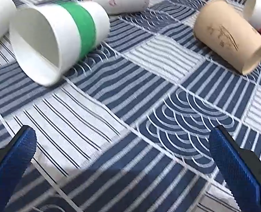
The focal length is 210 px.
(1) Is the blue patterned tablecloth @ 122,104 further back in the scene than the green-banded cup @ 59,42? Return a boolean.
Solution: true
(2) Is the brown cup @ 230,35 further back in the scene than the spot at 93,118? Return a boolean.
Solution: true
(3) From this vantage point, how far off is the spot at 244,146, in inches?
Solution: around 6.5 inches
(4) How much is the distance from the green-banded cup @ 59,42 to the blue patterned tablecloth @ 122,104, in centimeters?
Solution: around 7.4 centimeters
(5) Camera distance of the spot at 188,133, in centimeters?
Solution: around 17.1 centimeters
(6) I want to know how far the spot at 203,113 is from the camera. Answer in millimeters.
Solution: around 187 millimeters
